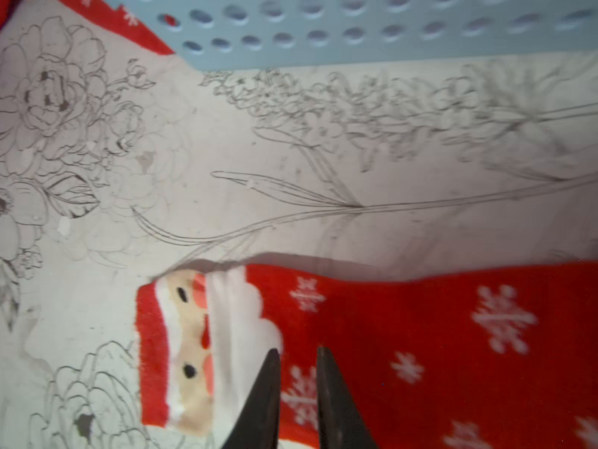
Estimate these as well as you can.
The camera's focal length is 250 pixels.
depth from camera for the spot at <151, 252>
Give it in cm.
Around 14.7 cm
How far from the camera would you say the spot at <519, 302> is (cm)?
Around 10.3 cm
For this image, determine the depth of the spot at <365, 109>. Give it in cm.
Around 12.3 cm
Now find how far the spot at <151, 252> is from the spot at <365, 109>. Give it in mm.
Around 138 mm
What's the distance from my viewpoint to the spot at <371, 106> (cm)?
Around 12.3 cm
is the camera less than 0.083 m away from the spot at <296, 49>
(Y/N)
N
